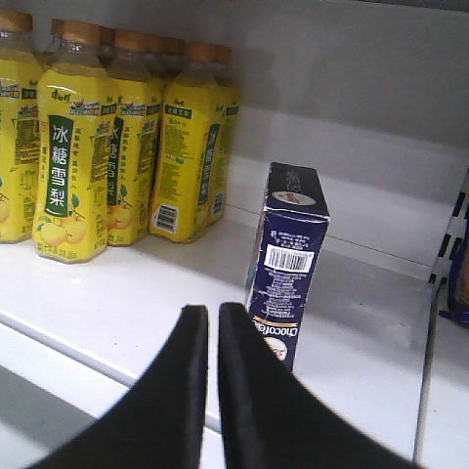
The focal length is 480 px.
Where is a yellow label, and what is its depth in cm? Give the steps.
Position in the image: (1, 82)
Opposite edges: (5, 51), (5, 241)
Span in pixels = 241 − 51 = 190 px
Real span ≈ 17.7 cm
Distance from the camera = focal length × real span / span in pixels = 480 × 17.7 / 190 = 44.7 cm
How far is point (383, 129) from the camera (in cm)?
53.0
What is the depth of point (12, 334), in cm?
35.9
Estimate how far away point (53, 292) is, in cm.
40.8
